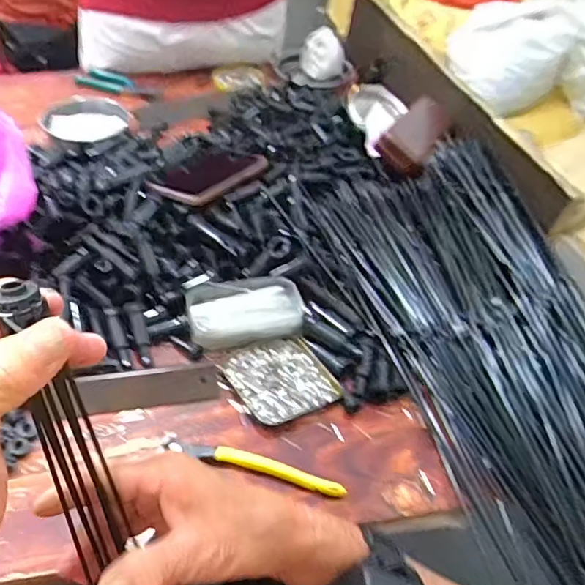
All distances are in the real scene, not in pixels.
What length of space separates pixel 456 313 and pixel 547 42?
1.55 metres

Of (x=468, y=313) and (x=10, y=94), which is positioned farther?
(x=10, y=94)

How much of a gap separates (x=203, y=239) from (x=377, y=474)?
31.6 centimetres

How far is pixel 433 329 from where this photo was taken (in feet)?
1.92

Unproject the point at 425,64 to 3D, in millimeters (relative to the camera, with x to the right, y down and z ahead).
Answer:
(157, -281, 825)

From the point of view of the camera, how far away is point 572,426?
513mm

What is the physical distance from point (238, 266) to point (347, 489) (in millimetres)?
264

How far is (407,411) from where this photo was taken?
0.54 metres

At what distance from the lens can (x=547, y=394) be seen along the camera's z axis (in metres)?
0.54

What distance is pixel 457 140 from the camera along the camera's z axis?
74.2 cm

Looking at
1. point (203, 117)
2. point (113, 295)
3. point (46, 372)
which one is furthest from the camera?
point (203, 117)

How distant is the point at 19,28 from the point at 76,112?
2.688ft

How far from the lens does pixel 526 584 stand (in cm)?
43.2

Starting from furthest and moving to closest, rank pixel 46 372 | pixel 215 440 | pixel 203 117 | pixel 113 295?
pixel 203 117, pixel 113 295, pixel 215 440, pixel 46 372

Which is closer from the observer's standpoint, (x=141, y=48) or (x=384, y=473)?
(x=384, y=473)

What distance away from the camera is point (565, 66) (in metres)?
1.92

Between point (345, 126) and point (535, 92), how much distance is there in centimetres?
136.5

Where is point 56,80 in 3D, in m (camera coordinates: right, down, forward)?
(-0.410, -0.350, 0.936)

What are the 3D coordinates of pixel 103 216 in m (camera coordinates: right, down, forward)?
(-0.215, -0.082, 0.596)

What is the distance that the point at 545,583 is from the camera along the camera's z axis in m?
0.43

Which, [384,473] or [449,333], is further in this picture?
[449,333]

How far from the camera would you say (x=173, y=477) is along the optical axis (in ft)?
0.85

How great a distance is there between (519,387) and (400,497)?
15.6 centimetres
